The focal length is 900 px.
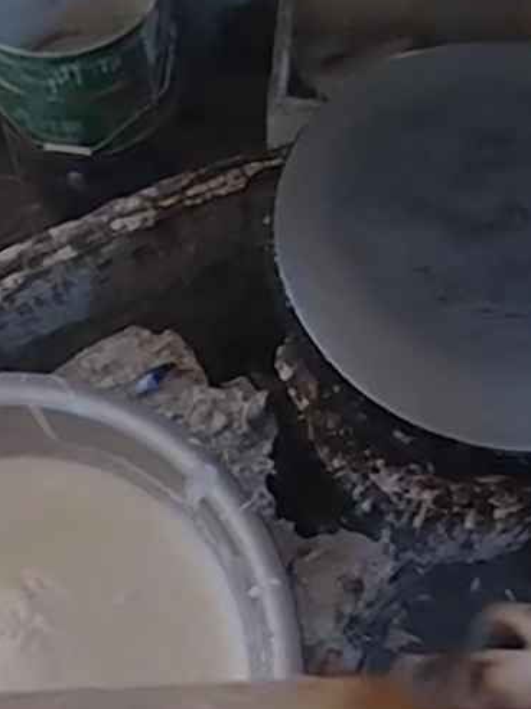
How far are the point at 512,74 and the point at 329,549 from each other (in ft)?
1.567

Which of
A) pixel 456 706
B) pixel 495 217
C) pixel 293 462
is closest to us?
pixel 456 706

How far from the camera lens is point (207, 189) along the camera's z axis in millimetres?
966

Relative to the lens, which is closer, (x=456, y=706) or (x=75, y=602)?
(x=456, y=706)

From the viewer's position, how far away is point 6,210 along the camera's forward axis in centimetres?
189.5

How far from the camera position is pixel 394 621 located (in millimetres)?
1449

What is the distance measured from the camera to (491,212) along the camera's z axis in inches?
29.22

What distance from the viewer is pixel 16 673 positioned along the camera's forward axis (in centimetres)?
75.8

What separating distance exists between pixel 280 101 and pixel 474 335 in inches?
38.83

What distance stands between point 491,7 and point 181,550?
1.355 m

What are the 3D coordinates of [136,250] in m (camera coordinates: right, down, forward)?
(-0.145, -0.118, 1.033)

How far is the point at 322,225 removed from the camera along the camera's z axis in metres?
0.734

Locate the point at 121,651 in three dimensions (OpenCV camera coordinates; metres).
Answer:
(-0.119, 0.249, 0.763)

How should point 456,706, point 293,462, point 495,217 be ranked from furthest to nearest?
1. point 293,462
2. point 495,217
3. point 456,706

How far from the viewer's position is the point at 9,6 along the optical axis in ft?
4.820

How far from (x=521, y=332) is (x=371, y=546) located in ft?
0.928

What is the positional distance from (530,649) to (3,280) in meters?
0.688

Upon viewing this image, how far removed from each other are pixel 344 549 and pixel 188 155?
4.024 feet

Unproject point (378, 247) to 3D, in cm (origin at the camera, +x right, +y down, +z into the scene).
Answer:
(9.4, -8.8, 73.1)

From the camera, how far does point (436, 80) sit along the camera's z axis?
0.811m

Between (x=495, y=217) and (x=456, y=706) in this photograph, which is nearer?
(x=456, y=706)

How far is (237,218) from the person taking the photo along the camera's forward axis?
110.0 cm
